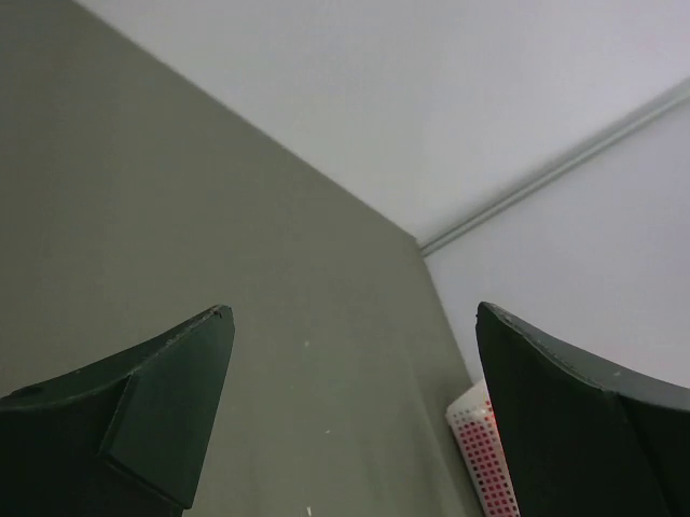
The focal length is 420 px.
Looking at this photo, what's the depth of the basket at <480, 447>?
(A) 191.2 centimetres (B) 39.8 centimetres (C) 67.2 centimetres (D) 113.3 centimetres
C
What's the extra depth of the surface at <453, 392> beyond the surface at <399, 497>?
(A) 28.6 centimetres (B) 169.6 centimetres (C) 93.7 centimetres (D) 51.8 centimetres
A
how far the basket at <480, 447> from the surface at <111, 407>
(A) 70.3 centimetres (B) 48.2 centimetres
A
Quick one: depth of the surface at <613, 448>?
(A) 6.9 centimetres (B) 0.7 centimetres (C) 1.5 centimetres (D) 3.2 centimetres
A
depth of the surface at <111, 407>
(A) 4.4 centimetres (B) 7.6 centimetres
B
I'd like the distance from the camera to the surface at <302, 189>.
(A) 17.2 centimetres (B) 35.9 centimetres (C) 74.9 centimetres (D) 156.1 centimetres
C
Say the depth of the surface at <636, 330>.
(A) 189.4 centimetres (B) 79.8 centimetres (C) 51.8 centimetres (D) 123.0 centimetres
B
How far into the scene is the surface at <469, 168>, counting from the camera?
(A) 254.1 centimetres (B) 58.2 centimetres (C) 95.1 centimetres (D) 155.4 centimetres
C
